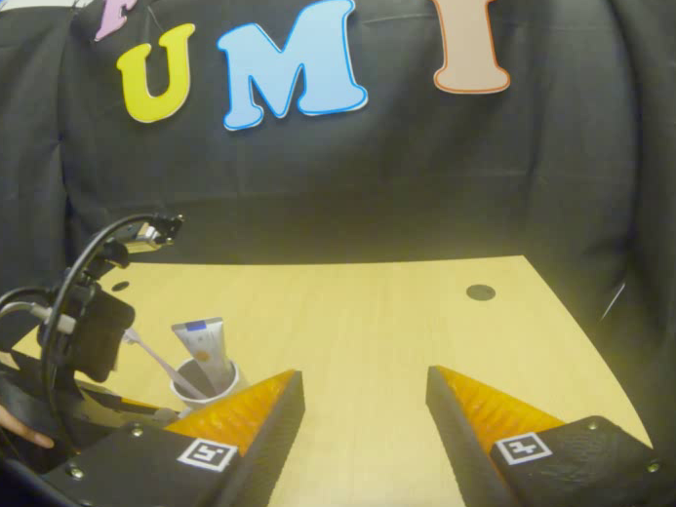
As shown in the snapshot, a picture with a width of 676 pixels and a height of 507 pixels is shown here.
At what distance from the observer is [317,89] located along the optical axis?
55.8cm

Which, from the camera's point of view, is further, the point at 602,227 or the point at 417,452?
the point at 602,227

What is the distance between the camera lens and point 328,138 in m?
0.61

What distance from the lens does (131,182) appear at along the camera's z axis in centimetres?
80.3

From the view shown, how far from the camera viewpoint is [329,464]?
0.27 metres

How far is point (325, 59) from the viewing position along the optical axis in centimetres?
51.9

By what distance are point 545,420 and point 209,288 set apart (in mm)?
733

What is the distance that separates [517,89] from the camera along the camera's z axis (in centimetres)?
44.6

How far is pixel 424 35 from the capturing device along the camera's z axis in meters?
0.44

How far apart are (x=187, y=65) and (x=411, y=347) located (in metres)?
0.90

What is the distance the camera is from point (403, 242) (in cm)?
68.0

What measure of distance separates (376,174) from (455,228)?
21.3 cm

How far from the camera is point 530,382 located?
320 mm

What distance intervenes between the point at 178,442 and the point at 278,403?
52mm

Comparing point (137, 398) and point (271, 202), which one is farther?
point (271, 202)

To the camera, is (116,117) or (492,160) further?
(116,117)

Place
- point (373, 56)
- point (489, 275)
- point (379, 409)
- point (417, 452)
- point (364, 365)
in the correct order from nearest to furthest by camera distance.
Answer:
point (417, 452) < point (379, 409) < point (364, 365) < point (373, 56) < point (489, 275)

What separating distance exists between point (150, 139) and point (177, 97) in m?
0.16

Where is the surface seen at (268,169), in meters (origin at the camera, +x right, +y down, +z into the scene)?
(-0.161, -0.217, 0.684)

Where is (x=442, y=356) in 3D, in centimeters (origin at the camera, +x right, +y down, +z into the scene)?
(14.6, 16.9, 40.9)

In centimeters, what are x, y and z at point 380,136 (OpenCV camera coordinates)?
(8.1, -26.0, 57.0)

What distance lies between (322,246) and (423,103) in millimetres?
424

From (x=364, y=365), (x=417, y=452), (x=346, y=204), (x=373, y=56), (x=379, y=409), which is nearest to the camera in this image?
(x=417, y=452)
